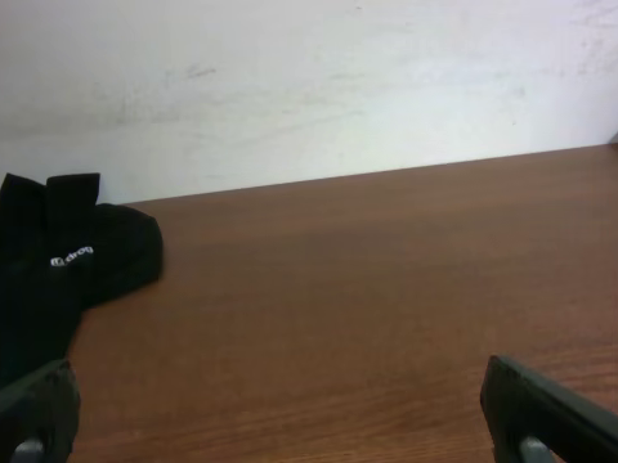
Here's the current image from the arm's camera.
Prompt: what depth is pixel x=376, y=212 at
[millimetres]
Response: 527 millimetres.

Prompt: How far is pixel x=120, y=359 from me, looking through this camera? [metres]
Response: 0.332 metres.

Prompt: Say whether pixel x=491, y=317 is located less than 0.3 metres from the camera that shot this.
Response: Nope.

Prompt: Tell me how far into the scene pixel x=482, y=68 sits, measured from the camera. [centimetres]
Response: 59.2 centimetres.

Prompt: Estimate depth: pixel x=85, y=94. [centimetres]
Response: 52.5 centimetres.

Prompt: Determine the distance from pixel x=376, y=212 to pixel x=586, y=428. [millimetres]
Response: 465 millimetres.

